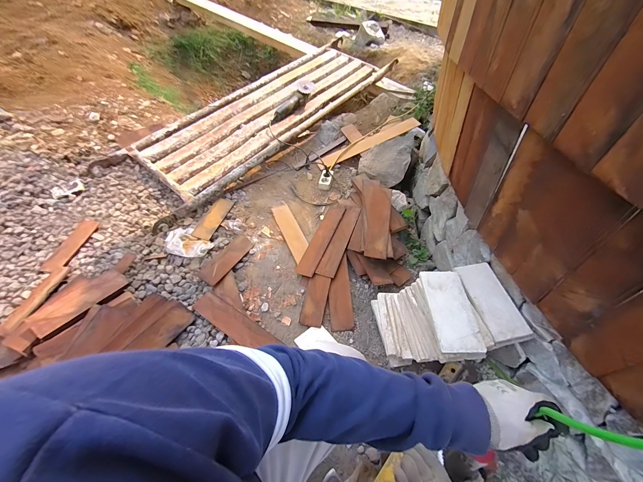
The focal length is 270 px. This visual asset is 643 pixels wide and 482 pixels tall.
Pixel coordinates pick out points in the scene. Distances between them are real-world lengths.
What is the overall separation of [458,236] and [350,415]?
0.736m

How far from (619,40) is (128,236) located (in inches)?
53.86

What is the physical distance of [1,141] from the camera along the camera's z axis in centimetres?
133.0

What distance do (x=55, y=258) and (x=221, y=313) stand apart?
26.65 inches

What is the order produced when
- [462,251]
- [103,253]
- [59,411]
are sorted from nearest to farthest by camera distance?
[59,411]
[462,251]
[103,253]

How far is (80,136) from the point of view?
4.469ft

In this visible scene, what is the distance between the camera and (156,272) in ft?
3.240

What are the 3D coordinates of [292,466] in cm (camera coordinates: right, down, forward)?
(-3.9, 31.2, 37.2)

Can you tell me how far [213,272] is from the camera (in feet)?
3.202

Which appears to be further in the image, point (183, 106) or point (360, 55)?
point (360, 55)

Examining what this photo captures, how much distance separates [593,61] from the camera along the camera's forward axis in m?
0.371

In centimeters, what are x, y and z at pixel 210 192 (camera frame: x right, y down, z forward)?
(-48.7, -21.1, 118.2)

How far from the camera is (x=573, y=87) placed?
401 millimetres

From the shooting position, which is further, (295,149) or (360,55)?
(360,55)

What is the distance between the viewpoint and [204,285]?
962mm

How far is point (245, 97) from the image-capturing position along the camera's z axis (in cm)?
156.8

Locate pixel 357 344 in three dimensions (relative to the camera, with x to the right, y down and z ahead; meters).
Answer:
(0.114, 0.323, 0.844)

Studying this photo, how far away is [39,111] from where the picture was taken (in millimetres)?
1411

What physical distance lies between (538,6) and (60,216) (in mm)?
1630

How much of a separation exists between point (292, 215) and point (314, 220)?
0.333 feet

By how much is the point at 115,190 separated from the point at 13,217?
373mm

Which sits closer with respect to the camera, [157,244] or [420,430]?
[420,430]

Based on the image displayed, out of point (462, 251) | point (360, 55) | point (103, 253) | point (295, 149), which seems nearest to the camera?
point (462, 251)
